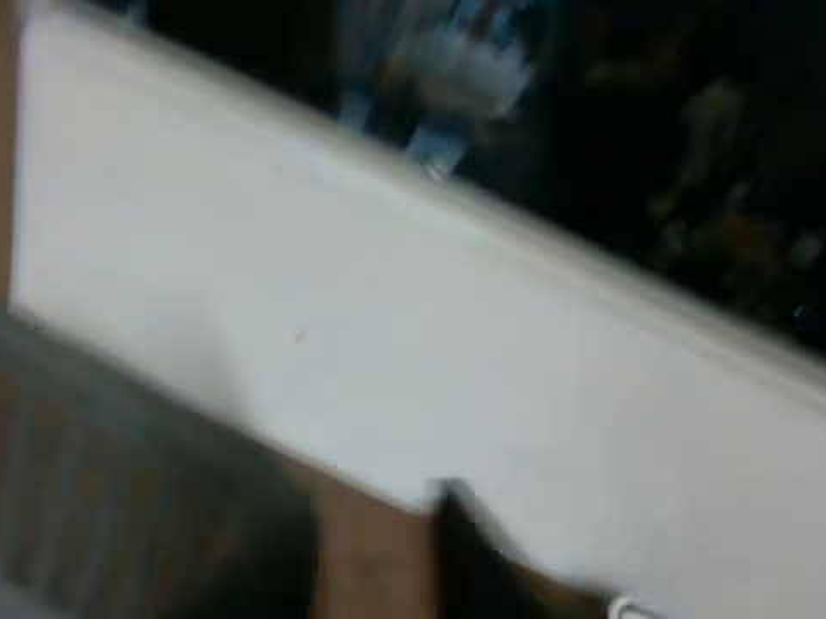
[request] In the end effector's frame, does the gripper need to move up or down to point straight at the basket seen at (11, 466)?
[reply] down
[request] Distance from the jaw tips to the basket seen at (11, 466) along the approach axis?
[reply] 0.237 m
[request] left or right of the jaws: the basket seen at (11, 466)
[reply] left
